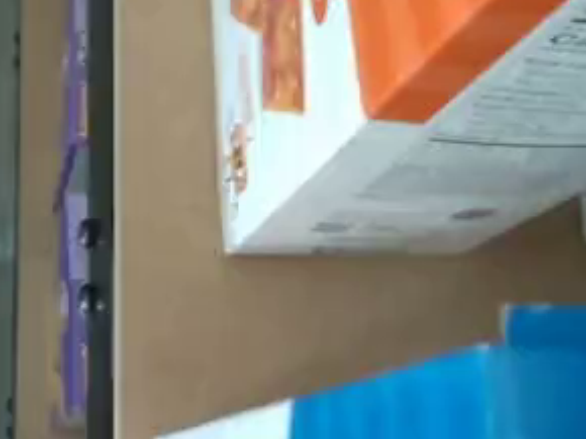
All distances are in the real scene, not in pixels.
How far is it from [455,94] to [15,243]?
2.896 feet

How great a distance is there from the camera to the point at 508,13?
0.561 ft

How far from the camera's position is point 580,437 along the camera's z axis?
125 mm

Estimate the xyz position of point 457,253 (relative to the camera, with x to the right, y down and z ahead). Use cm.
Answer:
(4.9, 1.0, 35.8)

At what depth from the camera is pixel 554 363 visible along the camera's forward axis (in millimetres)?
127

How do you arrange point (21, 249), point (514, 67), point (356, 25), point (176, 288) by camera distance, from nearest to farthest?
point (514, 67) < point (356, 25) < point (176, 288) < point (21, 249)

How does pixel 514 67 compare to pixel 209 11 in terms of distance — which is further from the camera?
pixel 209 11

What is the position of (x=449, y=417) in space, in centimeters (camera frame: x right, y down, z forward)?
(1.8, 2.3, 13.9)

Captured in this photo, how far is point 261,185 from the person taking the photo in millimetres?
300

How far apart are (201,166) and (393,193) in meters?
0.088

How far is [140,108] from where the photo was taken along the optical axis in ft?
1.136

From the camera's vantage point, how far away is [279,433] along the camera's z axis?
207 mm

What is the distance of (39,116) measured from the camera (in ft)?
3.319

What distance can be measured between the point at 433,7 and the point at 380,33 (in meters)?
0.025

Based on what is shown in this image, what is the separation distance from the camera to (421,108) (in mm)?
214

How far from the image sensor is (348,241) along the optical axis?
326 millimetres

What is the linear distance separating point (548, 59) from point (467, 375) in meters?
0.073

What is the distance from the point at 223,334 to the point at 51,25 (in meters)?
0.743

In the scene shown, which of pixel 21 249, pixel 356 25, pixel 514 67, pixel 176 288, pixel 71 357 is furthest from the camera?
pixel 21 249

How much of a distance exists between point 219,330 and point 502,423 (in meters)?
0.216

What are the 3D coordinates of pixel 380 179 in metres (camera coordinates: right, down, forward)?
(0.019, -0.009, 0.262)

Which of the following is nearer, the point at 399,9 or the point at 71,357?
the point at 399,9
